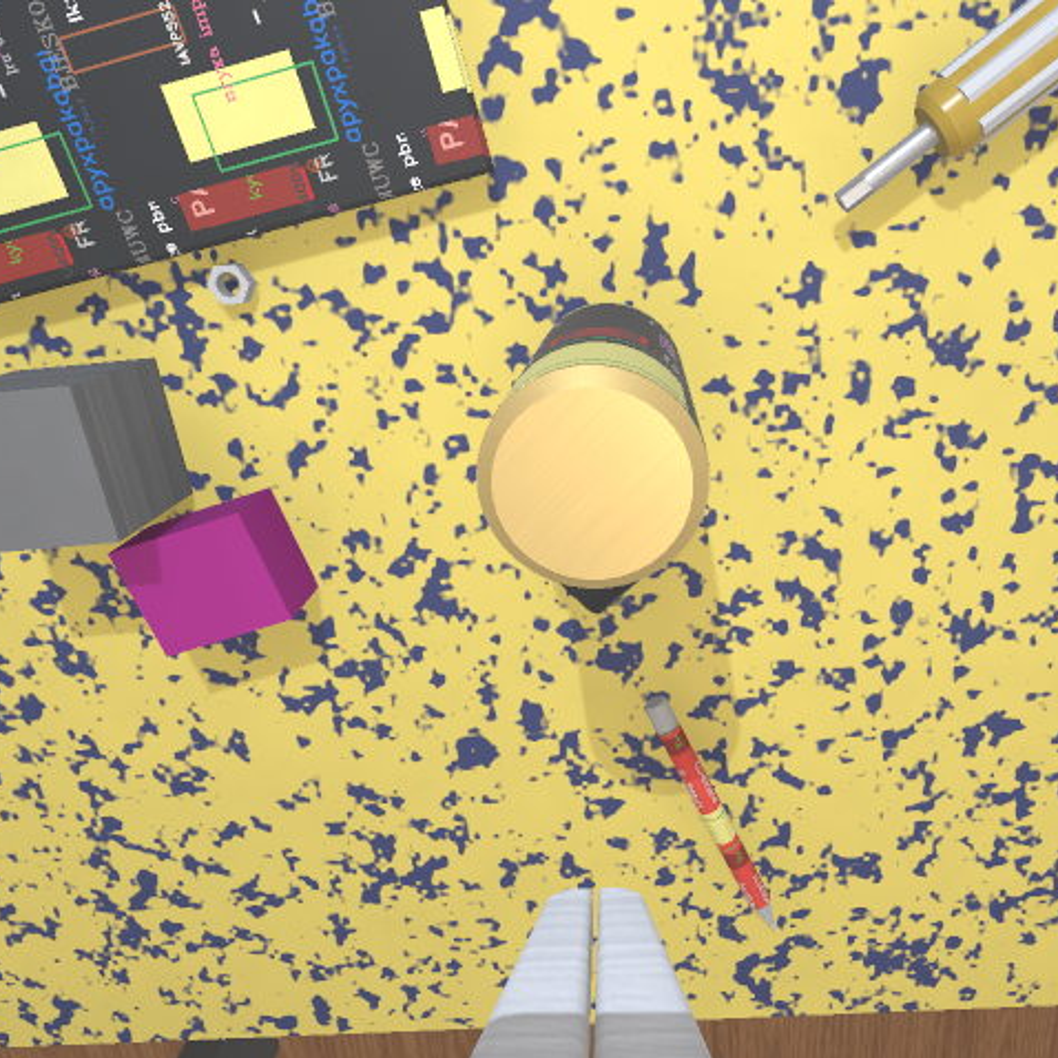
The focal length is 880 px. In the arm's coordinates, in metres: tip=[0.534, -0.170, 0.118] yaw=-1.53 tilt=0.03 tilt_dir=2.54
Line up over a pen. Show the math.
Pen: at (709, 806)
Where the gripper would land: (614, 579)
Error right in the picture: about 0.033 m
Error up in the picture: about -0.159 m
Picture right, in the arm's axes = (cos(yaw), sin(yaw)) = (cos(-1.53), sin(-1.53)) = (0.041, -0.999)
Picture up, in the arm's axes = (-sin(yaw), cos(yaw)) = (0.999, 0.041)
Move = error right * picture right + error up * picture up = 0.033 * (0.041, -0.999) + (-0.159) * (0.999, 0.041) = (-0.157, -0.039) m
New position = tip + move = (0.534, -0.170) + (-0.157, -0.039) = (0.377, -0.209) m
Length of the move = sqrt((-0.157)^2 + (-0.039)^2) = 0.162 m
Lined up already (within 0.02 m)? 0.162 >= 0.02, so no
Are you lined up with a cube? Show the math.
Cube: at (56, 457)
Where the gripper would land: (614, 579)
Error right in the picture: about -0.178 m
Error up in the picture: about 0.011 m
Picture right, in the arm's axes = (cos(yaw), sin(yaw)) = (cos(-1.53), sin(-1.53)) = (0.041, -0.999)
Picture up, in the arm's axes = (-sin(yaw), cos(yaw)) = (0.999, 0.041)
Move = error right * picture right + error up * picture up = -0.178 * (0.041, -0.999) + 0.011 * (0.999, 0.041) = (0.004, 0.178) m
New position = tip + move = (0.534, -0.170) + (0.004, 0.178) = (0.538, 0.008) m
Length of the move = sqrt(0.004^2 + 0.178^2) = 0.178 m
Lined up (within 0.02 m)? 0.178 >= 0.02, so no
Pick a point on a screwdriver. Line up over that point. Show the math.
Screwdriver: at (997, 83)
Where the gripper would land: (614, 579)
Error right in the picture: about 0.117 m
Error up in the picture: about 0.113 m
Picture right, in the arm's axes = (cos(yaw), sin(yaw)) = (cos(-1.53), sin(-1.53)) = (0.041, -0.999)
Picture up, in the arm's axes = (-sin(yaw), cos(yaw)) = (0.999, 0.041)
Move = error right * picture right + error up * picture up = 0.117 * (0.041, -0.999) + 0.113 * (0.999, 0.041) = (0.118, -0.112) m
New position = tip + move = (0.534, -0.170) + (0.118, -0.112) = (0.652, -0.282) m
Length of the move = sqrt(0.118^2 + (-0.112)^2) = 0.163 m
Lined up already (within 0.02 m)? 0.163 >= 0.02, so no
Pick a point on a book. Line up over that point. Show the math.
Book: at (175, 129)
Where the gripper would land: (614, 579)
Error right in the picture: about -0.139 m
Error up in the picture: about 0.107 m
Picture right, in the arm's axes = (cos(yaw), sin(yaw)) = (cos(-1.53), sin(-1.53)) = (0.041, -0.999)
Picture up, in the arm's axes = (-sin(yaw), cos(yaw)) = (0.999, 0.041)
Move = error right * picture right + error up * picture up = -0.139 * (0.041, -0.999) + 0.107 * (0.999, 0.041) = (0.101, 0.143) m
New position = tip + move = (0.534, -0.170) + (0.101, 0.143) = (0.635, -0.027) m
Length of the move = sqrt(0.101^2 + 0.143^2) = 0.175 m
Lined up already (within 0.02 m)? 0.175 >= 0.02, so no
